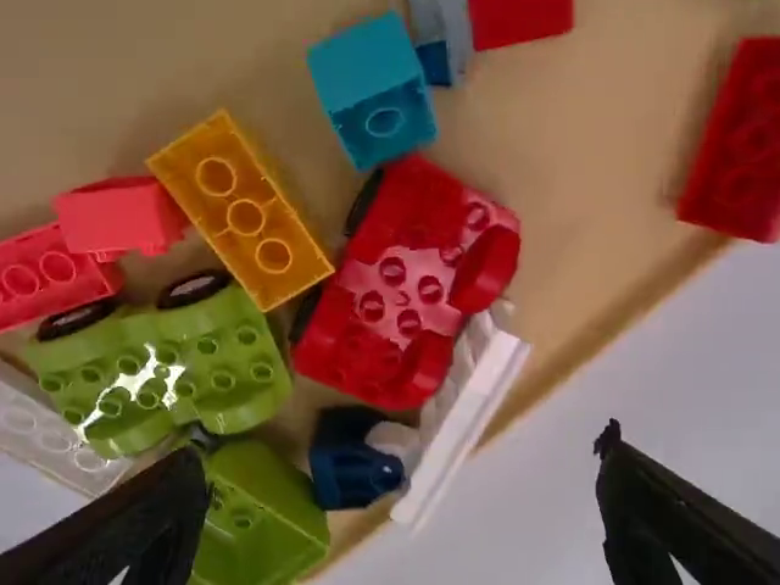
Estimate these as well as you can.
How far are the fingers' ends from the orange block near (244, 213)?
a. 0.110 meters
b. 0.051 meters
a.
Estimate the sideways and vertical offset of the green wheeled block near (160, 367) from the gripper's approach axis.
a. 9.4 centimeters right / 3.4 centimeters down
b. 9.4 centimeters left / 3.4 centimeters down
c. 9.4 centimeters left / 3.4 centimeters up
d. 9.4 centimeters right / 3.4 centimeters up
b.
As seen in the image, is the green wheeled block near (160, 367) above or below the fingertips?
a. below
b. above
b.
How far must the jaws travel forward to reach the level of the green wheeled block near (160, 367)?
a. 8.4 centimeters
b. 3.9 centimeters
a.
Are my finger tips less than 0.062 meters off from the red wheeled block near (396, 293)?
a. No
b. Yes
a.
